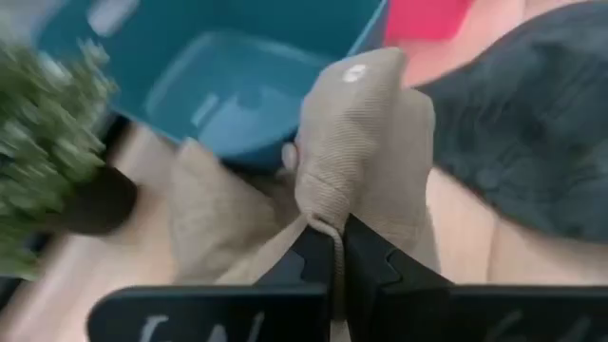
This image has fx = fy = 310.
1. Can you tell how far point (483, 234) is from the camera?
233mm
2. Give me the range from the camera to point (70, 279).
294mm
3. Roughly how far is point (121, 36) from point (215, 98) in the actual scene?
112mm
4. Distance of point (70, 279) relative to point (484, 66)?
411mm
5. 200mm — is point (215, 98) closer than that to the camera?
no
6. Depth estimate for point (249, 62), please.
356mm
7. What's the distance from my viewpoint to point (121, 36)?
318mm
